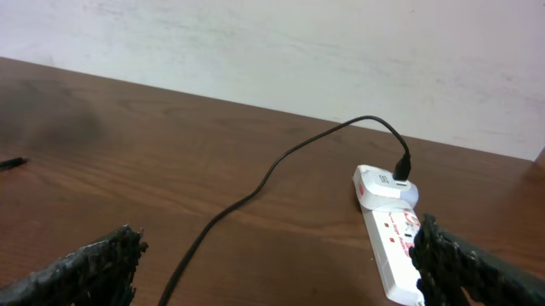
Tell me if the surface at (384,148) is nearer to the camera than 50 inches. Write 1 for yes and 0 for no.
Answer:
1
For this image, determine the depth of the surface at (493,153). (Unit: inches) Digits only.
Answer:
22.2
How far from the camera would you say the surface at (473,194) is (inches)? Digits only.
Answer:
16.7
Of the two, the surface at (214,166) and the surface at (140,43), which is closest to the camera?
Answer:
surface at (214,166)
